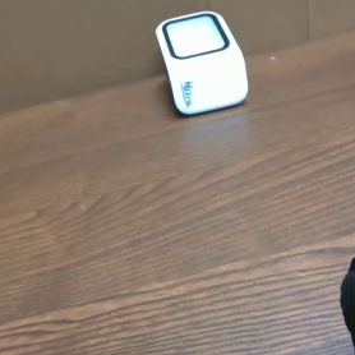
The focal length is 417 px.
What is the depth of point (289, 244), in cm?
30.7
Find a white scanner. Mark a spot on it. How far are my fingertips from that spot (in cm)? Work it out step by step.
Where the fingertips would meet: at (139, 274), depth ≈ 9.5 cm
White scanner: at (202, 65), depth ≈ 48.1 cm
Forward = object depth - fingertip depth = 48.1 - 9.5 = 38.6 cm
Right of the fingertips ≈ 6.8 cm
Down from the fingertips ≈ -10.6 cm
Straight-line distance = √(forward² + right² + down²) = √(38.6² + 6.8² + (-10.6)²) = 40.6 cm
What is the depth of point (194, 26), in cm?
53.0
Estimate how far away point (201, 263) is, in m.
0.308
